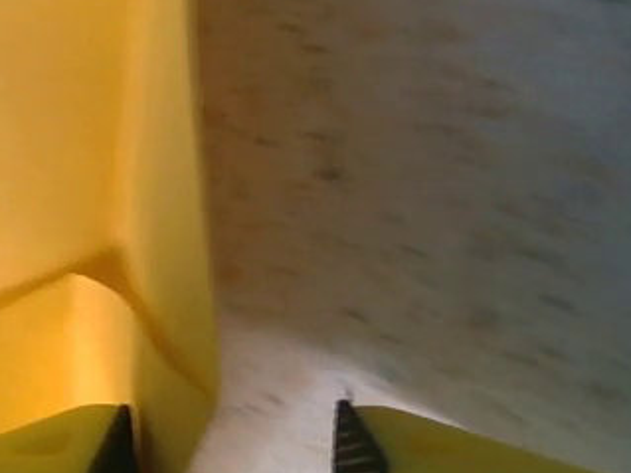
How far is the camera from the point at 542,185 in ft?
0.304

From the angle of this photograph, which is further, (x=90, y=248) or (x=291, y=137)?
(x=90, y=248)

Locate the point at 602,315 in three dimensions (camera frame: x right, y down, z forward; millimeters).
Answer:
(33, 9, 95)

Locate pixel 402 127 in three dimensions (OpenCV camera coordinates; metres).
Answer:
(0.011, -0.014, 0.097)

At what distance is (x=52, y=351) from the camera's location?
0.434 ft

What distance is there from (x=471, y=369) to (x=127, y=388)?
0.174 feet

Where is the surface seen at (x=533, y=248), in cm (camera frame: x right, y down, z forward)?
(2.5, 0.1, 9.6)

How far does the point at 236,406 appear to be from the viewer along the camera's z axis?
121mm

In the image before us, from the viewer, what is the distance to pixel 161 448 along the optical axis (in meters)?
0.103

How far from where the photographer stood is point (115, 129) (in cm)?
11.5

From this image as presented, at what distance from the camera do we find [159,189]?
0.374 ft

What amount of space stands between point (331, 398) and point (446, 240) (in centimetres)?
3.0

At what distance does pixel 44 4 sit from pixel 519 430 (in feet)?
0.289

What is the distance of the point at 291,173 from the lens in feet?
0.343

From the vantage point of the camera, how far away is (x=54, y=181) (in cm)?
12.1

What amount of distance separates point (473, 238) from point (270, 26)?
0.037 meters

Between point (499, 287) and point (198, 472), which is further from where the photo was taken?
point (198, 472)

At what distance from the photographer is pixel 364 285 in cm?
10.6

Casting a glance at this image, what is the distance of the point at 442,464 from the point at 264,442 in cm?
4.8

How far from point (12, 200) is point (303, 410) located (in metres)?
0.058
